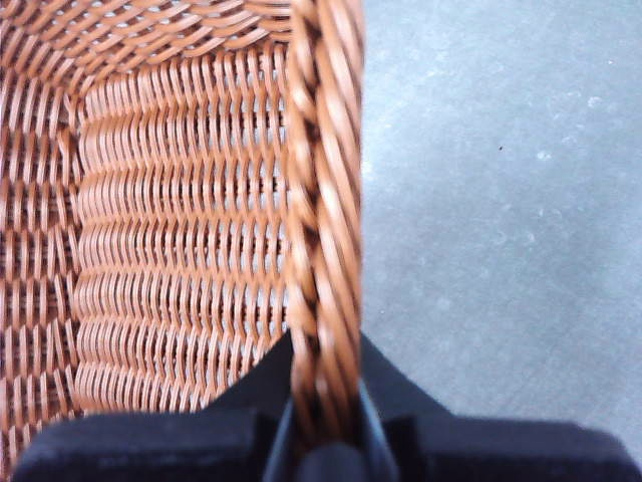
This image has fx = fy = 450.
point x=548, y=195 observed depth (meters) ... 0.431
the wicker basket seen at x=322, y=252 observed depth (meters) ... 0.089
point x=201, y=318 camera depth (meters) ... 0.197
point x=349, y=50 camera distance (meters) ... 0.086
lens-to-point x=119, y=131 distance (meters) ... 0.222
